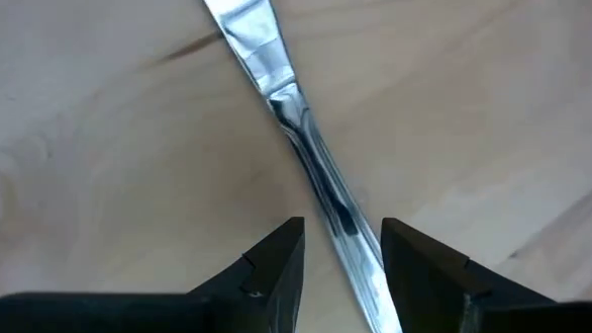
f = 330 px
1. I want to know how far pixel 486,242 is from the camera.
Estimated at 14.6 cm.
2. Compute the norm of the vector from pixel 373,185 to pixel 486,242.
Around 6.6 cm.
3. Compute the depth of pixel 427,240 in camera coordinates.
Pixel 427,240 sits about 8.3 cm away.
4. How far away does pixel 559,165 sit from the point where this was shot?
It's about 14.9 cm away.
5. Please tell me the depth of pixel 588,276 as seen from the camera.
I'd say 16.8 cm.
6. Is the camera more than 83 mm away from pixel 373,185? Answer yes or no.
yes
